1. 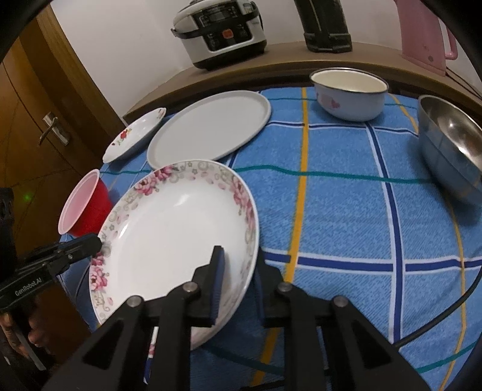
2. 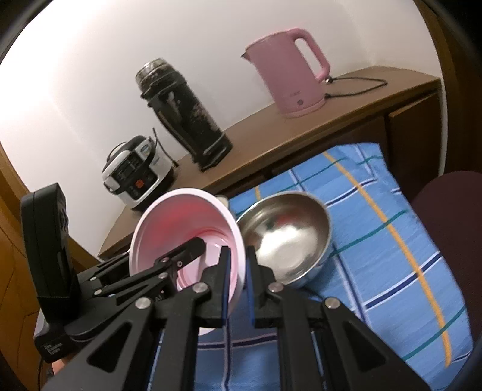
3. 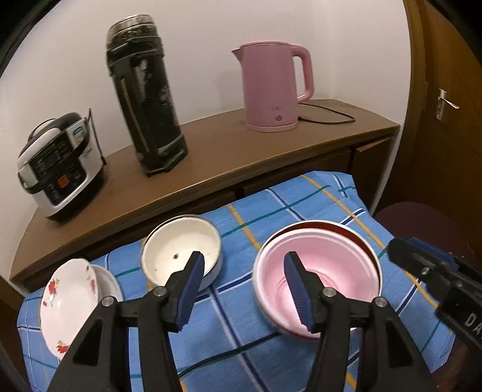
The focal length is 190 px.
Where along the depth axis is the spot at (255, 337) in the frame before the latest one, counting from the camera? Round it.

17 centimetres.

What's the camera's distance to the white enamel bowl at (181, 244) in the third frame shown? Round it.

25 centimetres.

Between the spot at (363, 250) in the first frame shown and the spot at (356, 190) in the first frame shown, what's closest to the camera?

The spot at (363, 250) in the first frame shown.

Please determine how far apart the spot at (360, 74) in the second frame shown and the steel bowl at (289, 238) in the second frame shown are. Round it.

72 centimetres.

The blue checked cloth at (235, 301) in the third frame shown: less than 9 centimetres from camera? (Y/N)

N.

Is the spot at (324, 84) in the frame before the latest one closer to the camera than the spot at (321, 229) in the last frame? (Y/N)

N.

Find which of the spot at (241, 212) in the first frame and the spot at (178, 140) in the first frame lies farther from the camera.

The spot at (178, 140) in the first frame.

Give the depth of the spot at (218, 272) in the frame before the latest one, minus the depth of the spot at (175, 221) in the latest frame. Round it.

-15 centimetres.

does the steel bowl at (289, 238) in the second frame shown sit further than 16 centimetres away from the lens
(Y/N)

Y.

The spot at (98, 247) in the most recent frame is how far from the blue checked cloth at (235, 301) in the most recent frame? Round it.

28 centimetres.

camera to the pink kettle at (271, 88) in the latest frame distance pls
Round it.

35 centimetres.

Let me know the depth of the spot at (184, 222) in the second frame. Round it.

17 centimetres.

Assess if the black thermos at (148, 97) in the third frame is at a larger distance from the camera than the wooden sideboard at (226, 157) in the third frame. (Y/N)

N.

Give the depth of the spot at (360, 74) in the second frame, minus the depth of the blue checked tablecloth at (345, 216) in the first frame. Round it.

33 centimetres.

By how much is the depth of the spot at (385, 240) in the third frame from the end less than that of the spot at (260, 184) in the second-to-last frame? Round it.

29 centimetres.

